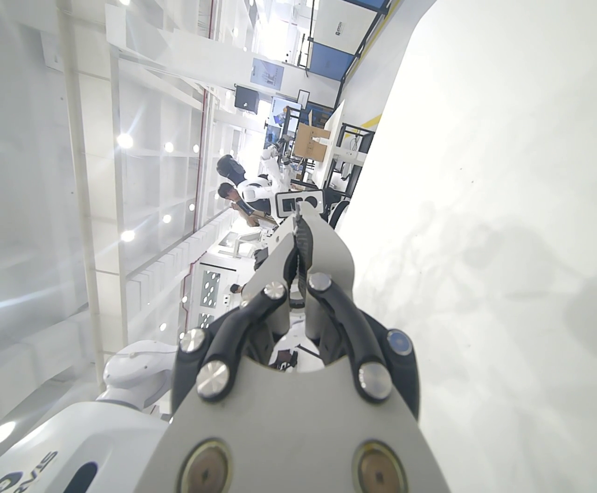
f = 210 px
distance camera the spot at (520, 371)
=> 14.6 centimetres
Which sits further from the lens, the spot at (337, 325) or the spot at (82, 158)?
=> the spot at (82, 158)
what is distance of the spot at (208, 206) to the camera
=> 575.2 centimetres
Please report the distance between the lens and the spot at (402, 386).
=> 6.1 centimetres
